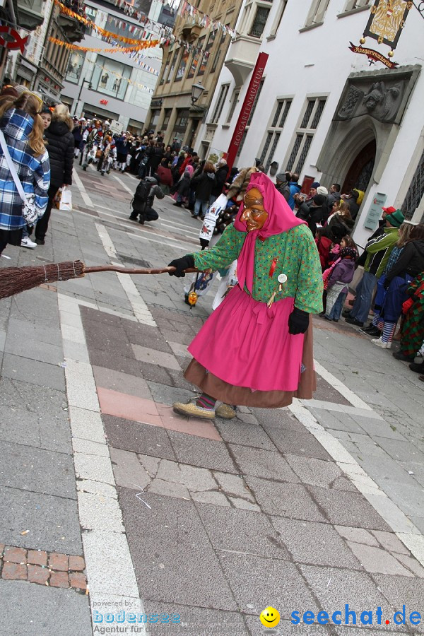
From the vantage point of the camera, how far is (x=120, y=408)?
4812mm

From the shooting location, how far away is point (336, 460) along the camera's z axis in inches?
203

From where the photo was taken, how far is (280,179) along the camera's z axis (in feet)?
49.7

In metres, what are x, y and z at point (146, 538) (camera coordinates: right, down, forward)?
(-0.32, 1.07, 3.34)

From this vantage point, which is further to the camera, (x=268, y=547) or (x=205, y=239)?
(x=205, y=239)

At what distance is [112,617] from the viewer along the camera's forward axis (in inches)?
107

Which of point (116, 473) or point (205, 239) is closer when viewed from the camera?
point (116, 473)

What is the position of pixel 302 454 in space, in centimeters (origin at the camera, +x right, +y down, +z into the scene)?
(67, 100, 507)

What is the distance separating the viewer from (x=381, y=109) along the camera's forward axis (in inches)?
592

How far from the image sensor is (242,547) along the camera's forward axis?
11.6 feet

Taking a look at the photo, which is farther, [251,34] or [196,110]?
[196,110]

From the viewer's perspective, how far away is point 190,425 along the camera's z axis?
495cm

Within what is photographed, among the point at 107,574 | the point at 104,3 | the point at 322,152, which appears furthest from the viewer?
the point at 104,3

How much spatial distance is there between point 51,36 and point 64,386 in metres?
41.5

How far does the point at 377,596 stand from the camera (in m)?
3.45

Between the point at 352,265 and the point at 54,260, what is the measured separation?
469 cm

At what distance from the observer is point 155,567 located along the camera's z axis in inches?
123

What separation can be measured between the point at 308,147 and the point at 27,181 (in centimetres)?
1415

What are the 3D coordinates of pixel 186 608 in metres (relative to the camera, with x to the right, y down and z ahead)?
(-0.11, 1.22, 2.91)

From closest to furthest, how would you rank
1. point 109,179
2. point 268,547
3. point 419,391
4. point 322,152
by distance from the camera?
point 268,547 < point 419,391 < point 322,152 < point 109,179

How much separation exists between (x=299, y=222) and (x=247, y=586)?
2.45m

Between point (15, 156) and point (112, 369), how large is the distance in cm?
218

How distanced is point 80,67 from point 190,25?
96.2 feet
